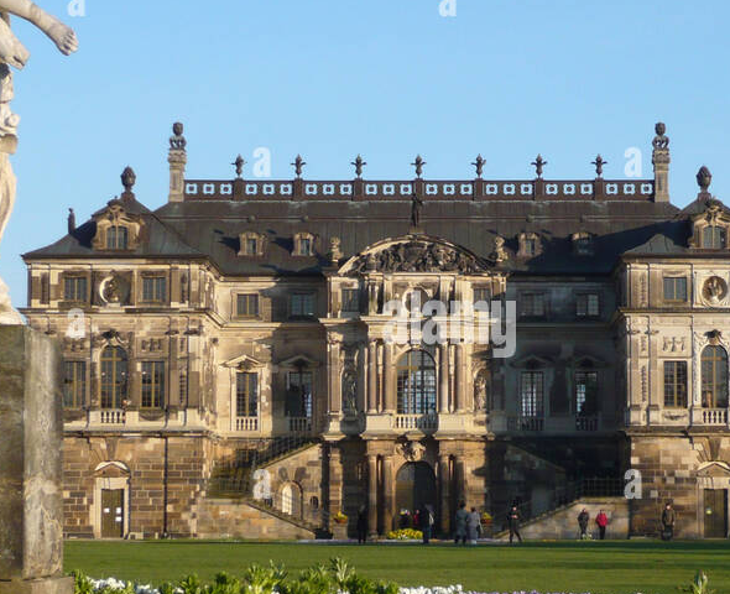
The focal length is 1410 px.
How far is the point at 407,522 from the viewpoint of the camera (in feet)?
194

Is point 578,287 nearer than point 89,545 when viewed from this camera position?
No

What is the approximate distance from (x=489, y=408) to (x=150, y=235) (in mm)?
16680

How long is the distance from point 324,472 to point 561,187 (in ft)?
62.0

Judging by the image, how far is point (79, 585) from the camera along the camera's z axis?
1158cm

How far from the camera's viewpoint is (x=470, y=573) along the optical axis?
2430 cm

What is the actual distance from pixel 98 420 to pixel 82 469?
229 centimetres

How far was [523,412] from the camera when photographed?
208 feet

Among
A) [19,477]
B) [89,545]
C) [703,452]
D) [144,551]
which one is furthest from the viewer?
[703,452]

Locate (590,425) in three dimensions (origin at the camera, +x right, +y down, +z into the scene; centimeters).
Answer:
(1019, 577, 6315)

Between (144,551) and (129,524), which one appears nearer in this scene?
(144,551)

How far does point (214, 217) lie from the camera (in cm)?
6827

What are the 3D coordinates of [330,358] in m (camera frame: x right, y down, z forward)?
(-1.47, 2.70, 62.15)

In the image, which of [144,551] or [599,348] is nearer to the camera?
[144,551]

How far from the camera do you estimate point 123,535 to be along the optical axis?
60.0 m

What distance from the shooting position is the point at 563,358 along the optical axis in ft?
208

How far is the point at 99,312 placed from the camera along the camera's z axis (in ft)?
203

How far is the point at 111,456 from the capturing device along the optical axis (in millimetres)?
61108

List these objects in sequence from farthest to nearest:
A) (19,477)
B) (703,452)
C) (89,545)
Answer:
(703,452), (89,545), (19,477)

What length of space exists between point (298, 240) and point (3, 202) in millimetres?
55188

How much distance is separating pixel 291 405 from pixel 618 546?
2529 centimetres

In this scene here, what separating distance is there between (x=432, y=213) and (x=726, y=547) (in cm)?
3163

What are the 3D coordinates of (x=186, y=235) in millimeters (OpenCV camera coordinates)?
(-8341, -2830, 67223)
